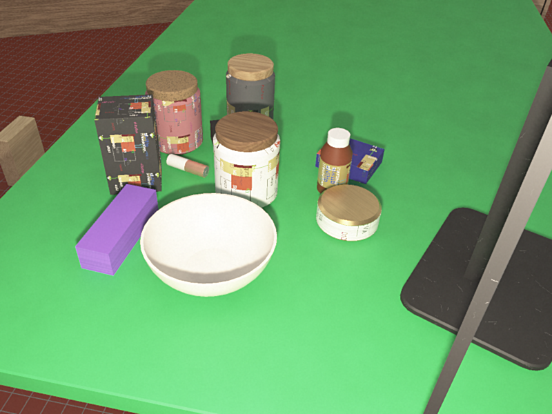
Question: Depth estimate for the spot at (164, 210), please. Use centimetres.
Answer: 63.0

Question: Check whether the battery seen at (188, 165) lies at a greater depth than the spot at (518, 306).
Answer: Yes.

Question: the camera and the spot at (359, 12) less than 300 cm apart?
Answer: Yes.

Question: Camera-wise, the bowl seen at (208, 243) or the spot at (223, 89), which is closer?
Answer: bowl seen at (208, 243)

Question: From the camera's viewpoint, is the block seen at (116, 230) closer in than the spot at (528, 408)?
Answer: No.

Question: What's nearer the camera in this picture, the spot at (230, 326) or the box seen at (129, 141)?
Answer: spot at (230, 326)

Question: the spot at (65, 402) further than 200 cm from cam
Answer: No.

